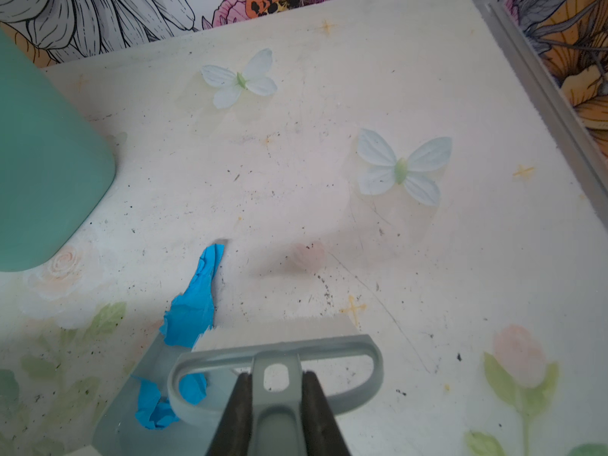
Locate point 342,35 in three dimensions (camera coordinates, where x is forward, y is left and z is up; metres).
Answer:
(0.379, -0.052, 0.251)

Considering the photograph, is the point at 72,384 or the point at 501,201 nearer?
the point at 72,384

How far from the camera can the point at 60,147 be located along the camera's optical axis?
0.228 meters

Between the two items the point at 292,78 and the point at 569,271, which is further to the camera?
the point at 292,78

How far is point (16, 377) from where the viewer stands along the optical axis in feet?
0.735

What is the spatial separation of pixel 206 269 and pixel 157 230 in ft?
0.260

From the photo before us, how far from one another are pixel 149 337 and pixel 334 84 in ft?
1.169

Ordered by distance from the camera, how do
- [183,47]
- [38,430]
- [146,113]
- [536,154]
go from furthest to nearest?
[183,47]
[146,113]
[536,154]
[38,430]

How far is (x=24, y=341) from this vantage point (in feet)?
0.774

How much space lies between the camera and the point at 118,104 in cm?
34.6

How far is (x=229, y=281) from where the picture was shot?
10.18 inches

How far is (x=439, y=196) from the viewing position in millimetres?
291

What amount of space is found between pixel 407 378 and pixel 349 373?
5.0 centimetres

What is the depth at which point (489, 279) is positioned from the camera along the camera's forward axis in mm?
260

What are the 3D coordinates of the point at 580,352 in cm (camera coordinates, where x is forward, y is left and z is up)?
(23.9, -23.4, -9.9)

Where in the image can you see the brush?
[275,350]

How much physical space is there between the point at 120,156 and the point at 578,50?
1.970 ft

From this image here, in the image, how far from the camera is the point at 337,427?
61 millimetres
